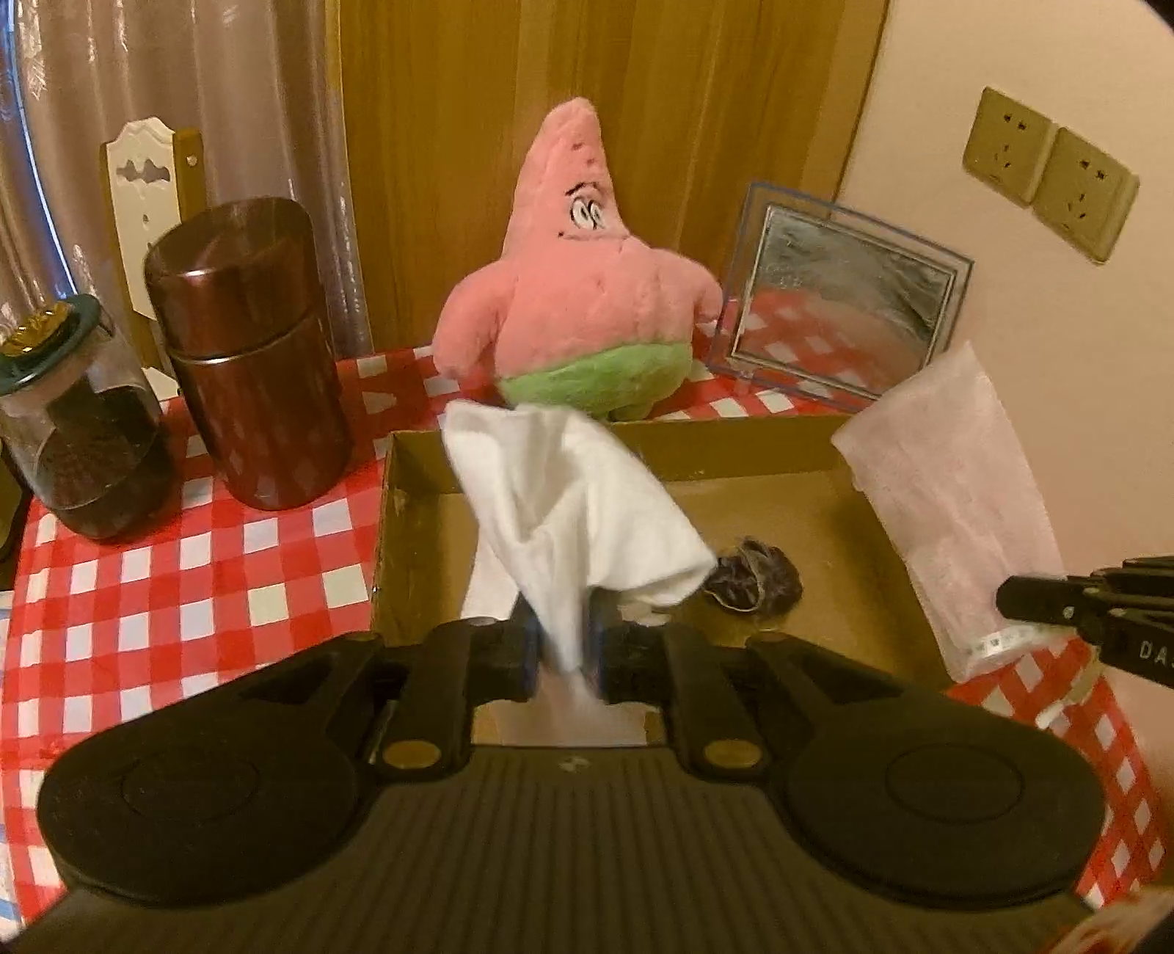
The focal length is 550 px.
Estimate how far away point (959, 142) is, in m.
0.347
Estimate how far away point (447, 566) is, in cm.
33.6
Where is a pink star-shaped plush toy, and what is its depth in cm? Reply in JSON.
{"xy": [580, 271], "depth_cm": 34.3}
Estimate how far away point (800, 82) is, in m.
0.397
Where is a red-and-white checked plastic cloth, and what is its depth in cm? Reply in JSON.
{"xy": [220, 573], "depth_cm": 31.3}
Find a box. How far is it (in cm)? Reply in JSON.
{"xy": [771, 448], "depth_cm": 38.3}
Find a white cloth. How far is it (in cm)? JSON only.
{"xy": [580, 506], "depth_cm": 14.3}
